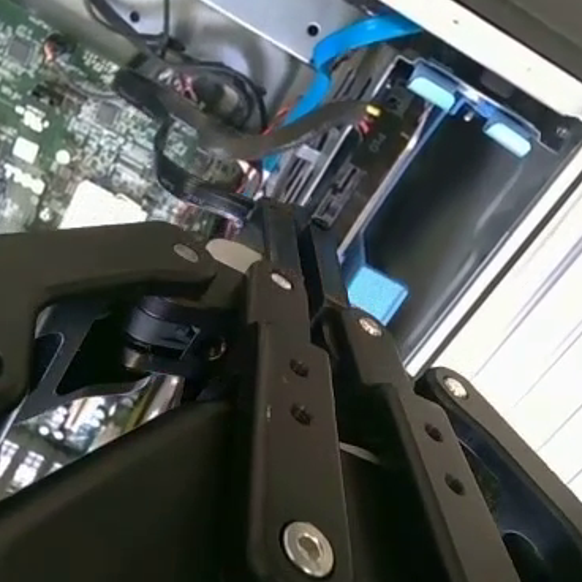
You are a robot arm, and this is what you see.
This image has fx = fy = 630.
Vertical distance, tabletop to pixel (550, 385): 0.0 centimetres
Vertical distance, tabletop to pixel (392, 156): 13.3 centimetres
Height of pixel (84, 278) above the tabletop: 28.2 centimetres
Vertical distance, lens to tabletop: 36.3 centimetres
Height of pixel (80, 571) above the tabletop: 32.3 centimetres
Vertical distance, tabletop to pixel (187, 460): 30.4 centimetres
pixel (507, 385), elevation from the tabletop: 0.0 centimetres
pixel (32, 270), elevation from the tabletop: 28.6 centimetres
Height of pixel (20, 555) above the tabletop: 32.4 centimetres
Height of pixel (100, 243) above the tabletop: 27.1 centimetres
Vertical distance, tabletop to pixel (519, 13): 15.5 centimetres
